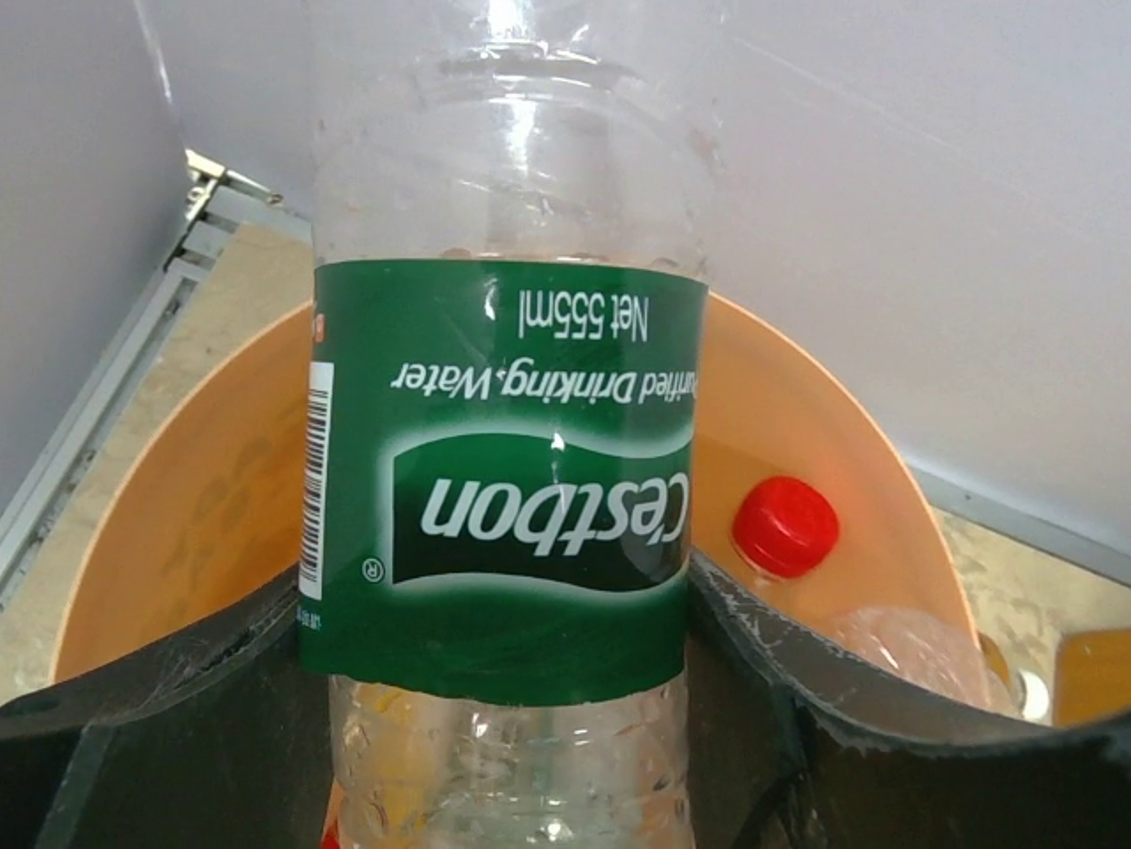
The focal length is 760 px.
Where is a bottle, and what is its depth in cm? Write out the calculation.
Position in the image: (516, 131)
Endpoints: (310, 420), (692, 427)
Apparent size = √((692 − 310)² + (427 − 420)²) = 382 px
Real size ≈ 5.0 cm
Distance = focal length × real size / apparent size = 760 × 5.0 / 382 = 9.9 cm
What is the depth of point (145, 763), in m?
0.064
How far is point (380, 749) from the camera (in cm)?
9.8
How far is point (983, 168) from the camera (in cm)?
30.2
